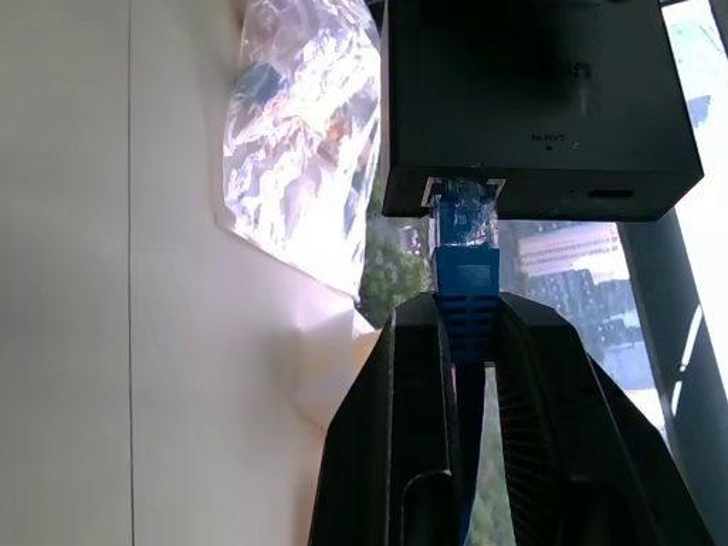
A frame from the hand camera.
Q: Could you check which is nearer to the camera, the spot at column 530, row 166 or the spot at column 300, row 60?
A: the spot at column 530, row 166
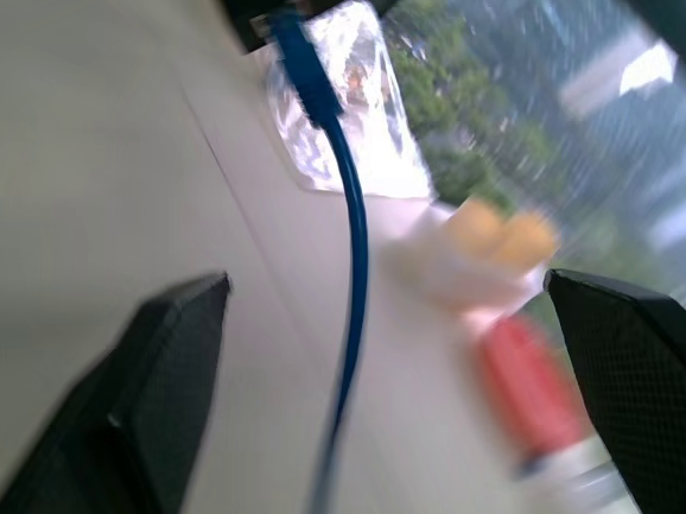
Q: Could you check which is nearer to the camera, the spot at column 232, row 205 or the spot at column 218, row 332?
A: the spot at column 218, row 332
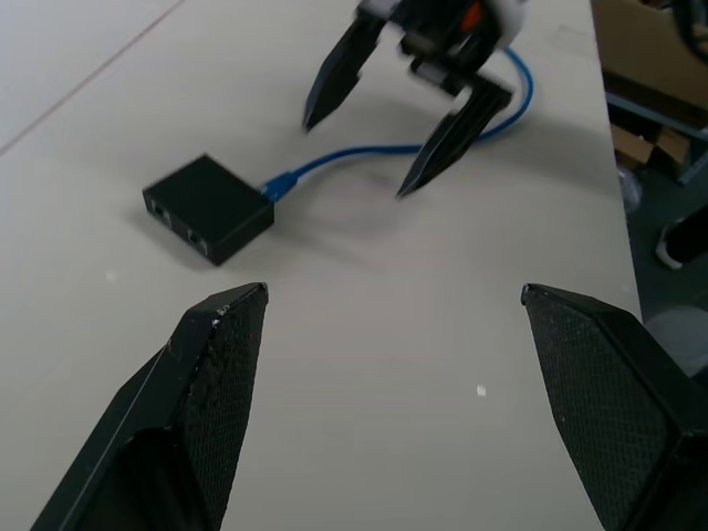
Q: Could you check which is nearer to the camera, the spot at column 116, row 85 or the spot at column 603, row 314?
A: the spot at column 603, row 314
